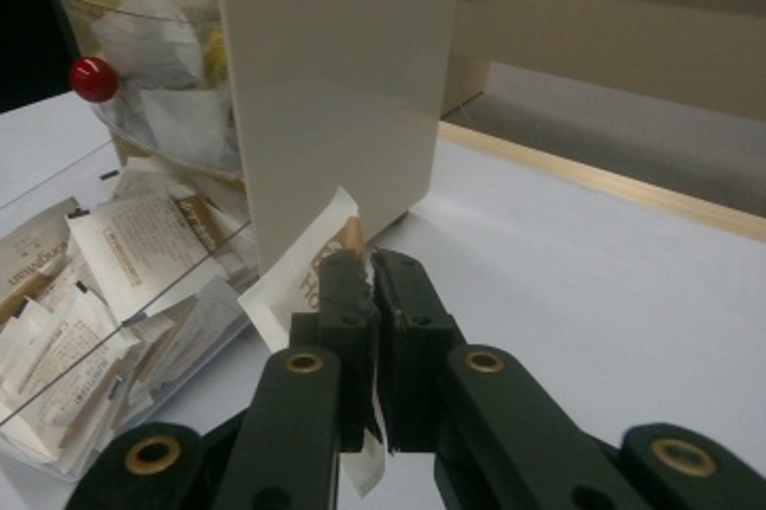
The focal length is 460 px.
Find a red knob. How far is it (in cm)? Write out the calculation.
Location: (92, 77)
Edge pixels: (69, 79), (115, 79)
Span in the image = 115 - 69 = 46 px
Physical span ≈ 1.7 cm
Distance = focal length · physical span / span in the image = 460 · 1.7 / 46 = 17.0 cm
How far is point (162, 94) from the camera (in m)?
0.174
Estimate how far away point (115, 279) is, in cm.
20.0
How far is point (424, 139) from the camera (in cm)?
27.9
